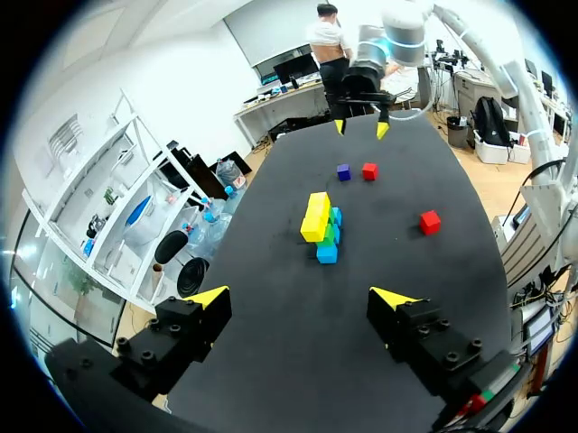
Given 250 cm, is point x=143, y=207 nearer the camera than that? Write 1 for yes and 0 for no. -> 1
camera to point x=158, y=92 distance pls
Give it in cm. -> Approximately 141 cm.
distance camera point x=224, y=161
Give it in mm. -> Approximately 2095 mm.
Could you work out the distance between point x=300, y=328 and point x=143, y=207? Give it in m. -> Approximately 1.46 m.
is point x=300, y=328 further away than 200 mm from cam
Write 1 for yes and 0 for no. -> 1
